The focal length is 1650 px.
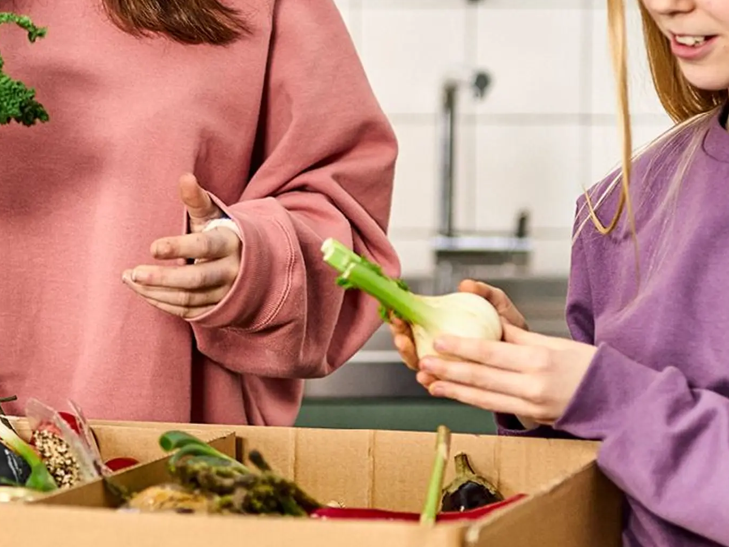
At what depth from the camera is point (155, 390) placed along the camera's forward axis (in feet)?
3.78

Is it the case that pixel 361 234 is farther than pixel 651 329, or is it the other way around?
pixel 361 234

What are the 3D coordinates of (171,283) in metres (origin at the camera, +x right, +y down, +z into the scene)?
(-0.12, 0.01, 1.01)

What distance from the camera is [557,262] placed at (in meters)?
2.73

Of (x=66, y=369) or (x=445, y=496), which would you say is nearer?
(x=445, y=496)

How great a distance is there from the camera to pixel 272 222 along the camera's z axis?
1071mm

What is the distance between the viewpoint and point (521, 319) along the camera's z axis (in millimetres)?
1052

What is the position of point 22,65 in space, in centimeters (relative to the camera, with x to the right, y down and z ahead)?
(-24, -15, 114)

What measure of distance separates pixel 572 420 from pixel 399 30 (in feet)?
6.11

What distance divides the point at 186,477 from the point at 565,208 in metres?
2.01

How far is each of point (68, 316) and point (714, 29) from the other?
0.48 metres

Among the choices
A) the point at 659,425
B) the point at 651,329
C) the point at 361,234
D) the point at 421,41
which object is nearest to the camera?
the point at 659,425

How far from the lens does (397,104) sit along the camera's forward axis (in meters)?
2.68

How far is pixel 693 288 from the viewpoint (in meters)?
1.00

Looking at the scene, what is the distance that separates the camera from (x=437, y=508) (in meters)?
0.78

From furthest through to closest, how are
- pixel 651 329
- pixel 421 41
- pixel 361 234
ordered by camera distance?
pixel 421 41, pixel 361 234, pixel 651 329

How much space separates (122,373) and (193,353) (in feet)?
0.22

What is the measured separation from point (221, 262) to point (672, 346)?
0.27m

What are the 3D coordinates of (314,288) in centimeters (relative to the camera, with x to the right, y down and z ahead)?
(-3, 1, 114)

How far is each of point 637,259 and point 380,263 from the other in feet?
0.64

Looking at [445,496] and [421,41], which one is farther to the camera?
[421,41]

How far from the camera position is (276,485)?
79cm

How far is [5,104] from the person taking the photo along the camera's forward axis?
917 millimetres
